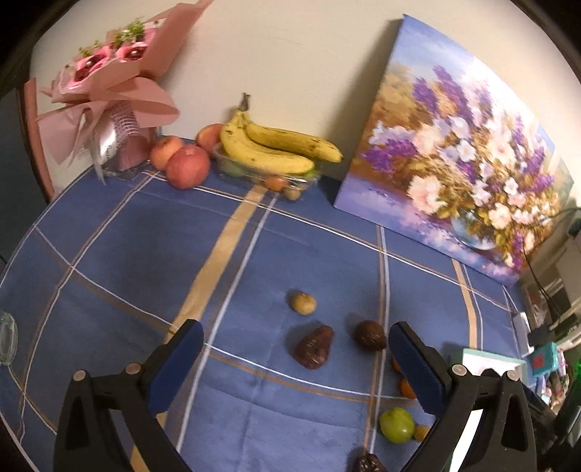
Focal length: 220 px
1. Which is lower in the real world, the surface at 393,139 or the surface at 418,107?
The surface at 393,139 is lower.
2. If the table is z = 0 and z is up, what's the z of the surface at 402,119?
It's 18.5 centimetres up.
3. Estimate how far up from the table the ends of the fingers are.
The tips are 10.8 centimetres up.
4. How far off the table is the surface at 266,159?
Its height is 5.7 centimetres.
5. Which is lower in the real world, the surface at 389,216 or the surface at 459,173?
It's the surface at 389,216.
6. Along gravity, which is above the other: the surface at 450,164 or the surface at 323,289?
The surface at 450,164 is higher.
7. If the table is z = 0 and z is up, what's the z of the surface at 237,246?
Its height is 0.0 centimetres.
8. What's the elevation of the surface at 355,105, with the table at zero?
Its height is 16.2 centimetres.
